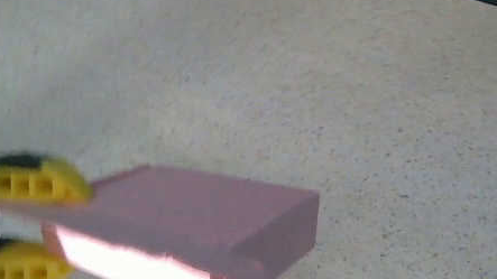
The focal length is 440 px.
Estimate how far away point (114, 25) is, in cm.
57.5
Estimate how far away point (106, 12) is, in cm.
59.1
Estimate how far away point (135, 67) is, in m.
0.529
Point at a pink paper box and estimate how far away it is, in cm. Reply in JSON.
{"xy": [190, 240], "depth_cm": 22.3}
